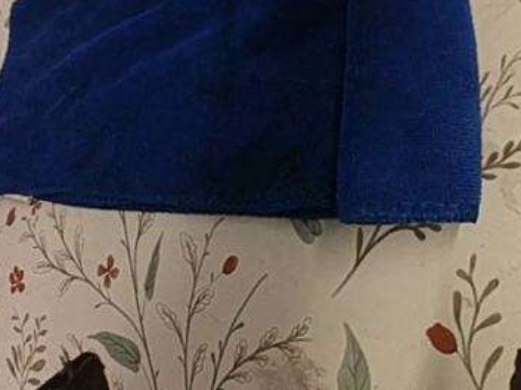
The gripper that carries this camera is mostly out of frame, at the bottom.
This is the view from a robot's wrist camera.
In the eye-in-hand camera, the up/down gap between the gripper's aim and the layered blue cloth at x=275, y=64 is 0.025 m up.
To grasp the layered blue cloth, the jaws have to slide left.
The layered blue cloth lies at roughly 0.203 m from the camera.
